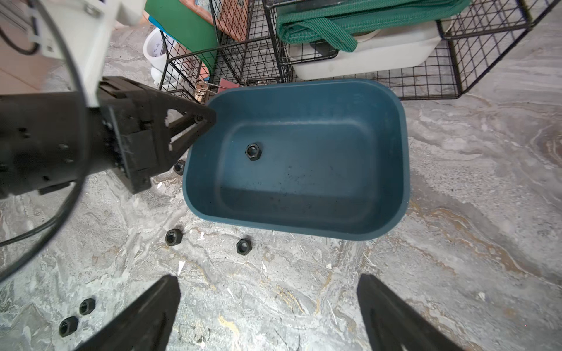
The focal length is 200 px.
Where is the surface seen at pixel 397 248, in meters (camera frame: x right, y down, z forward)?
(0.145, 0.081, 0.225)

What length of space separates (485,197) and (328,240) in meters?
0.18

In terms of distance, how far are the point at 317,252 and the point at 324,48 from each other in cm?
23.2

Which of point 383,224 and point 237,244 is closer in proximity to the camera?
point 383,224

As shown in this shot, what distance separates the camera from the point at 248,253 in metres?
0.27

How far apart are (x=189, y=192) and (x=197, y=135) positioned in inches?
3.35

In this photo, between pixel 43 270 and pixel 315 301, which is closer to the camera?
pixel 315 301

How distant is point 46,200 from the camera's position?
1.316 feet

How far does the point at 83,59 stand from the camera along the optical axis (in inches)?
4.84

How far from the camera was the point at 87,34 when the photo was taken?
120mm

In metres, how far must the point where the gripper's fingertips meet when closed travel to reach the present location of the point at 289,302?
0.17

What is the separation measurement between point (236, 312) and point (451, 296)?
0.24 metres

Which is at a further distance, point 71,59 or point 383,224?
point 383,224

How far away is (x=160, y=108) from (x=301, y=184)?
0.616 ft

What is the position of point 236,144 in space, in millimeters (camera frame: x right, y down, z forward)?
(-56, -43, 319)

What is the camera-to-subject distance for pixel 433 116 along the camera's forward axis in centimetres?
25.5

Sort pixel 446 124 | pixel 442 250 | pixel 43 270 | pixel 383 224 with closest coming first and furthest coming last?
1. pixel 383 224
2. pixel 442 250
3. pixel 446 124
4. pixel 43 270

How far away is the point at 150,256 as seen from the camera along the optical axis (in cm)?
30.2

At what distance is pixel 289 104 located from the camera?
276mm

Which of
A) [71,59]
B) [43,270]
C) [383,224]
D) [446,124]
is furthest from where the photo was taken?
[43,270]

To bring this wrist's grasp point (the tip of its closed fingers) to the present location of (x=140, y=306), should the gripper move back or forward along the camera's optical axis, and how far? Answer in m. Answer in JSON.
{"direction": "back", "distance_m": 0.024}

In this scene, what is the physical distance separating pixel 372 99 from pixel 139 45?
0.55 m

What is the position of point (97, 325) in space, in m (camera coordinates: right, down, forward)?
(-0.258, 0.212, 0.294)

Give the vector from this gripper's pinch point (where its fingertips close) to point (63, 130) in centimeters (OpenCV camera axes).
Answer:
(-13.1, -7.6, 2.8)

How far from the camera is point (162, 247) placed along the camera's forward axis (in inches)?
11.88

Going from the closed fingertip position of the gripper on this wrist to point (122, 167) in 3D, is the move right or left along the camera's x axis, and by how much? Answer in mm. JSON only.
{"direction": "left", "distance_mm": 112}

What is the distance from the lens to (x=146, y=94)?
14.0 centimetres
